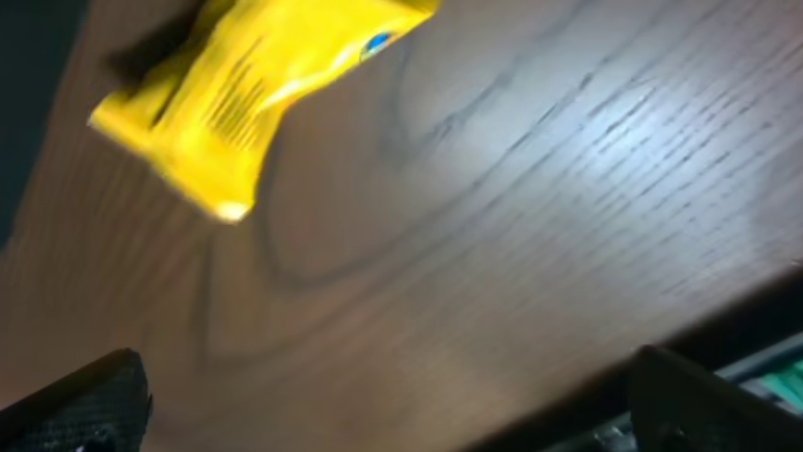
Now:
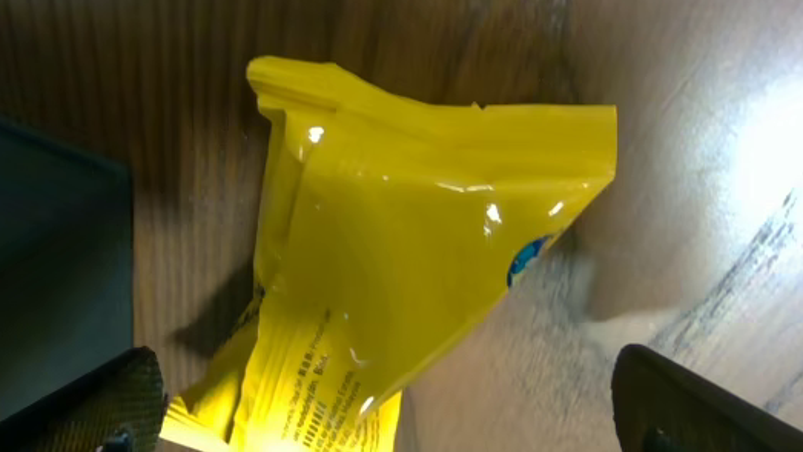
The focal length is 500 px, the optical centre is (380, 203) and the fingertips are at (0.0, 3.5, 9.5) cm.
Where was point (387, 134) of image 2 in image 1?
out of view
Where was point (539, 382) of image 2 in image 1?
[365, 144]
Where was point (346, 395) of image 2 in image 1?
[254, 94]
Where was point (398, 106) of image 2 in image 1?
out of view
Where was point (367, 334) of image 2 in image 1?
[280, 55]
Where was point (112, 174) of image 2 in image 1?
out of view
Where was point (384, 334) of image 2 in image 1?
[291, 57]
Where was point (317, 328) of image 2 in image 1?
[249, 47]
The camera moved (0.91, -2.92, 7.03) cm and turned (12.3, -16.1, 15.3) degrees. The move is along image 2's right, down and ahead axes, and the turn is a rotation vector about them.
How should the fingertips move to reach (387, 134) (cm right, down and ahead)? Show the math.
Match in image 1: out of view, so can't triangulate
Depth by eye ≈ 7.8 cm
Right of the camera = (x - centre x) · depth / focal length = (387 - 380) · 7.8 / 500 = 0.1 cm
Down from the camera = (y - centre y) · depth / focal length = (134 - 203) · 7.8 / 500 = -1.1 cm
From the fingertips = (right, down, depth) - fingertips = (0.1, -1.1, 7.8) - (0.0, 3.5, 9.5) = (0.1, -4.6, -1.7) cm
Would the fingertips close on that exact spot? no
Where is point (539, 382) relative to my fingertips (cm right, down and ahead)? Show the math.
Match in image 1: (365, 144)
Lens distortion: small
Corrected for the turn = (365, 144) rotated by (-12.3, 16.1, -15.3) degrees = (506, 238)
Parallax in y = 238 - 382 = -144 px
Pixels from centre = 238 - 203 = 35 px
Depth = (focal length · move down - pixels from centre · move ahead) / parallax = (500 · (-2.92) - 35 · 7.03) / (-144) = (-1460 - 246.05) / (-144) = -1706.05 / (-144) = 11.8 cm
Right of the camera = (x - centre x) · depth / focal length = (539 - 380) · 11.8 / 500 = 3.8 cm
Down from the camera = (y - centre y) · depth / focal length = (382 - 203) · 11.8 / 500 = 4.2 cm
From the fingertips = (right, down, depth) - fingertips = (3.8, 4.2, 11.8) - (0.0, 3.5, 9.5) = (3.8, 0.7, 2.3) cm
Would the fingertips close on that exact spot? no
